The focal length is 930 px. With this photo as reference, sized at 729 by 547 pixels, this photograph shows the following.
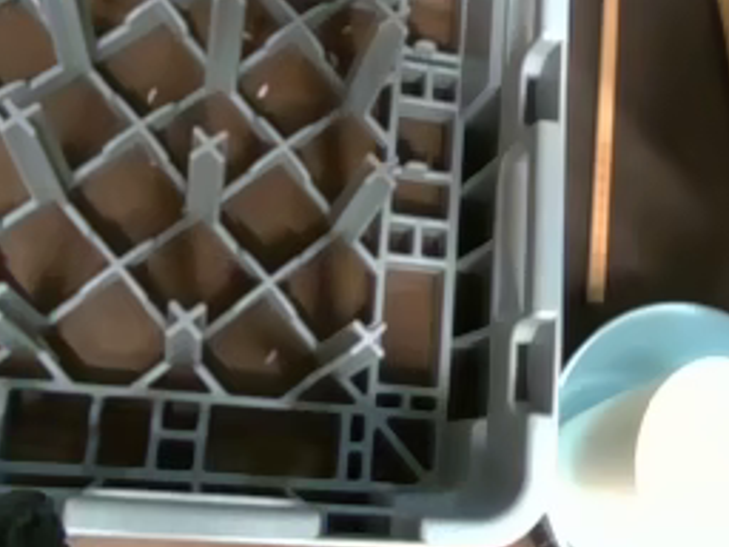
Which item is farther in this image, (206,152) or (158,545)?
(158,545)

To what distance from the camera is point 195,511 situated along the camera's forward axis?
25.5 centimetres

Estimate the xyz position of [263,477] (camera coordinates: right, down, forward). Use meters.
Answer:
(-0.035, 0.072, 0.340)

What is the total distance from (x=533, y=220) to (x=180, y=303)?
0.138m

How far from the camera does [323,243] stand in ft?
1.180

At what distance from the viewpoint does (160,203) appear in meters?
0.361

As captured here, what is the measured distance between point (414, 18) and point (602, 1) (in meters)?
0.095

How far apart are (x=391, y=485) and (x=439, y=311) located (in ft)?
0.227

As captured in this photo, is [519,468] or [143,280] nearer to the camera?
[519,468]

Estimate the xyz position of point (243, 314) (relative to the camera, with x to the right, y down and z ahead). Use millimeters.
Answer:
(-44, 15, 353)

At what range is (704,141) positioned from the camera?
41.5 centimetres

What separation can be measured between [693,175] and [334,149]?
167 mm

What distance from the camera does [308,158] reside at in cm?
37.2

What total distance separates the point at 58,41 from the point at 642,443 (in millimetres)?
244

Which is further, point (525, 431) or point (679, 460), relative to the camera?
point (679, 460)

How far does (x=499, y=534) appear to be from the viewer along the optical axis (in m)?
0.265

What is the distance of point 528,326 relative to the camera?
29.1cm

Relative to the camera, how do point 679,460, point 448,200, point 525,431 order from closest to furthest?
point 525,431 → point 679,460 → point 448,200

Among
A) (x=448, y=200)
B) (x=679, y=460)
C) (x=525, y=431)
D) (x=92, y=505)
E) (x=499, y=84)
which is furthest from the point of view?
(x=448, y=200)

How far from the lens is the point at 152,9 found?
363 mm

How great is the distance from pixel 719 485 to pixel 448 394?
0.344 ft

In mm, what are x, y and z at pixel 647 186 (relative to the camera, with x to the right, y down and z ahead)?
(128, -39, 405)

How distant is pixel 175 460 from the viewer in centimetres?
33.7
